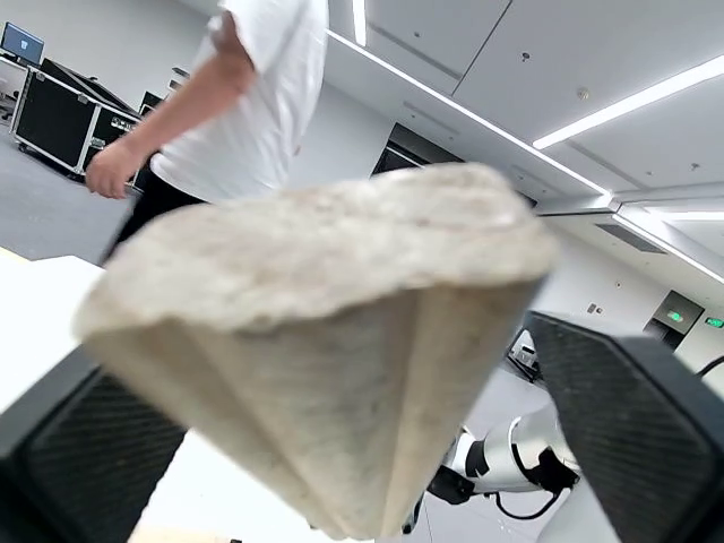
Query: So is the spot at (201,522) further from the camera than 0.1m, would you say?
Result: yes
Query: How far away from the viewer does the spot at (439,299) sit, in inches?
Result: Maybe 1.5in.
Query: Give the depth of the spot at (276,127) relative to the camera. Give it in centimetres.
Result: The camera is 88.4cm from the spot at (276,127).
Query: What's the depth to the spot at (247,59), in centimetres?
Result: 73.8cm, roughly.
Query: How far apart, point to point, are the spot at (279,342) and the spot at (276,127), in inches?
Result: 38.6in or so.
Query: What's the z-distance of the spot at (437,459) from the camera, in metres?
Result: I'd estimate 0.071m.
